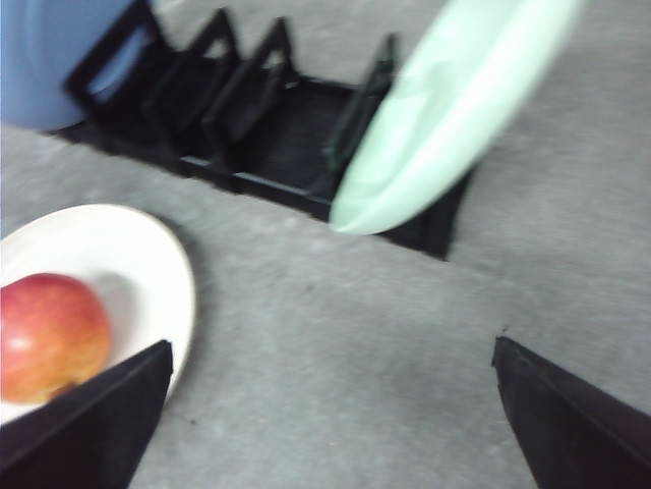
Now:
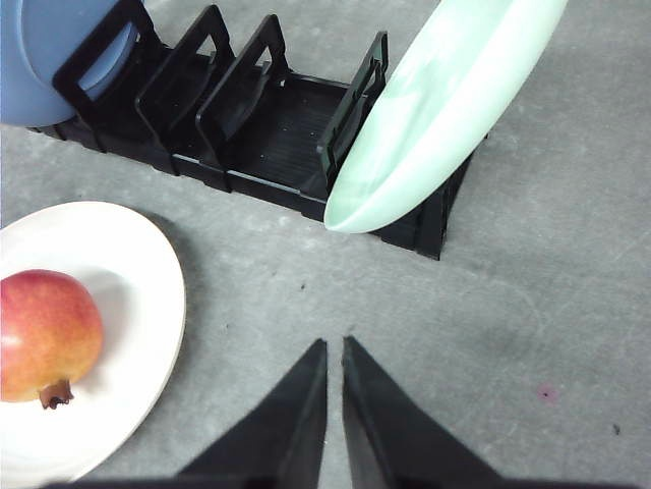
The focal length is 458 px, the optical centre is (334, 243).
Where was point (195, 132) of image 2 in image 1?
[203, 135]
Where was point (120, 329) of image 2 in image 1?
[129, 330]
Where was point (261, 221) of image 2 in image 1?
[269, 223]
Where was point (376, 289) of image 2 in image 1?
[383, 291]
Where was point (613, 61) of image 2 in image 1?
[622, 60]
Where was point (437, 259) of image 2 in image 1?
[445, 260]
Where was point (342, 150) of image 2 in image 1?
[349, 150]
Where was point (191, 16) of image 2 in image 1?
[200, 19]
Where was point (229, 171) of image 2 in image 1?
[236, 174]
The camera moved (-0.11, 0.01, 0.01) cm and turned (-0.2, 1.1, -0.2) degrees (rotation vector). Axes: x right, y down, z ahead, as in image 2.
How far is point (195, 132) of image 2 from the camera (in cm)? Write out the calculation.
In image 1: (203, 135)
Lens distortion: small
With the camera's turn undone = (203, 135) rotated by (0.2, -1.1, 0.2) degrees = (194, 132)
Parallax in x = 194 - 195 = -1 px, too small to triangulate
Depth by eye: about 38.2 cm
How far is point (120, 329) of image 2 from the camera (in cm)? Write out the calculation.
In image 1: (129, 330)
Lens distortion: small
With the camera's turn undone = (129, 330) rotated by (0.2, -1.1, 0.2) degrees = (118, 328)
Parallax in x = 118 - 120 = -2 px, too small to triangulate
Depth by eye: about 32.4 cm
